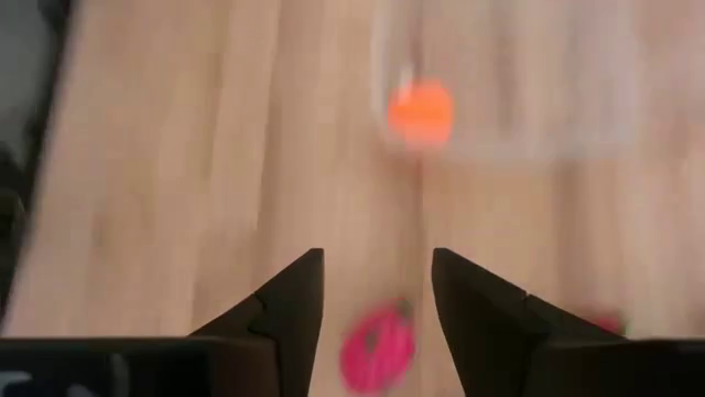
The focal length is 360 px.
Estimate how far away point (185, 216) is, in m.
0.304
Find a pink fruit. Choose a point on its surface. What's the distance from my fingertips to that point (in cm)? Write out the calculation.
Where the fingertips would meet: pixel (386, 262), depth ≈ 10.9 cm
Pink fruit: pixel (378, 347), depth ≈ 23.9 cm
Forward = object depth - fingertip depth = 23.9 - 10.9 = 13.0 cm
Right of the fingertips ≈ 0.7 cm
Down from the fingertips ≈ 7.9 cm
Straight-line distance = sqrt(forward^2 + right^2 + down^2) = sqrt(13.0^2 + 0.7^2 + 7.9^2) = 15.2 cm
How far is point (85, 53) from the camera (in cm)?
33.9
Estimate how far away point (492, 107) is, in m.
0.326
